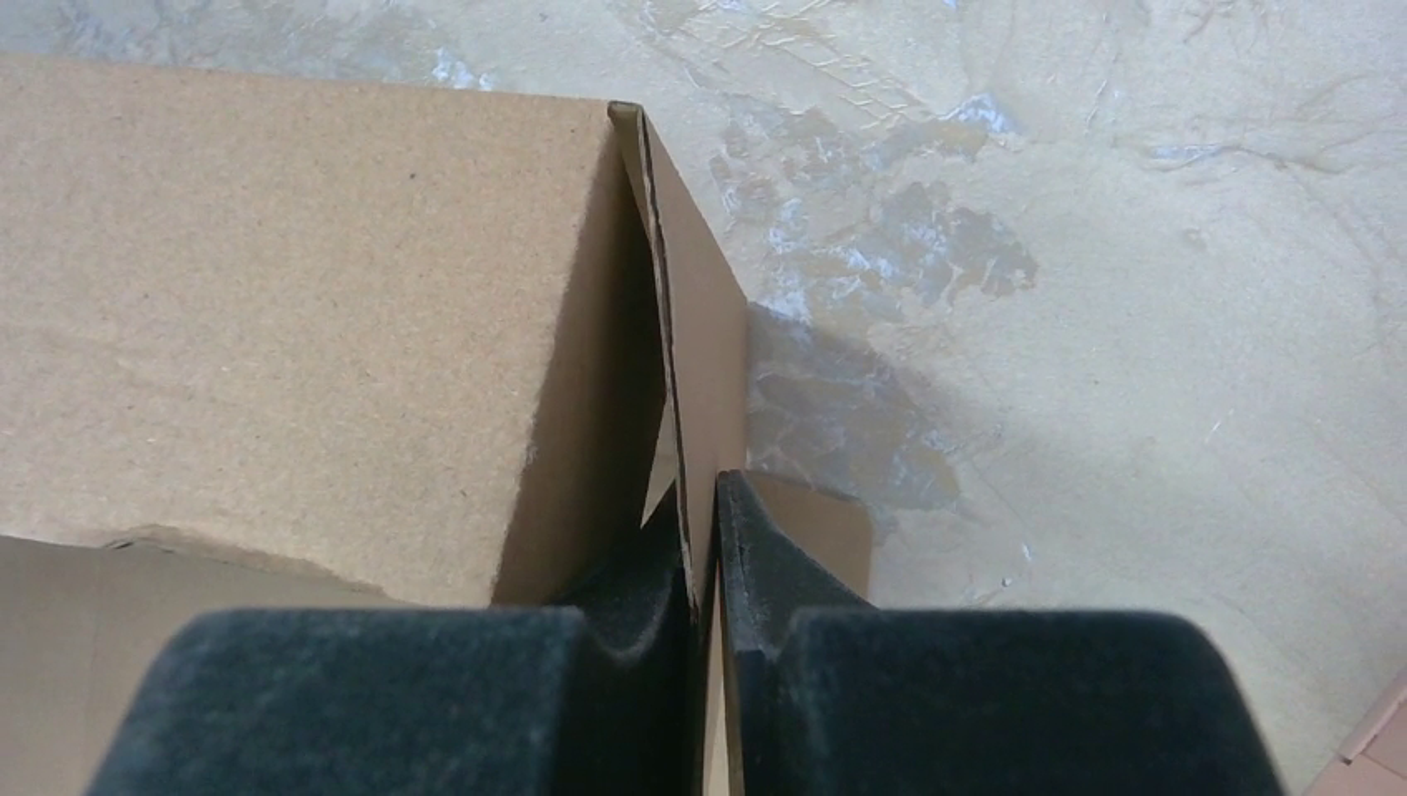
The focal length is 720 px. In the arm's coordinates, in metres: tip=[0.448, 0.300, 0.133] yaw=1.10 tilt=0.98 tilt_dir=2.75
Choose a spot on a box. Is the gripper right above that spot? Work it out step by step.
Box: at (374, 297)
Going straight down, the gripper lands at: (754, 475)
Offset right in the image ≈ -0.030 m
Offset up in the image ≈ 0.024 m
Image right, in the arm's axes = (cos(yaw), sin(yaw)) = (cos(1.10), sin(1.10)) = (0.454, 0.891)
Image up, in the arm's axes = (-sin(yaw), cos(yaw)) = (-0.891, 0.454)
Move = offset right × image right + offset up × image up = -0.030 × (0.454, 0.891) + 0.024 × (-0.891, 0.454) = (-0.035, -0.016) m
Goal = tip + move = (0.448, 0.300) + (-0.035, -0.016) = (0.413, 0.284) m
Length of the move = √((-0.035)² + (-0.016)²) = 0.038 m
Lined up (within 0.02 m)? 0.038 ≥ 0.02, so no
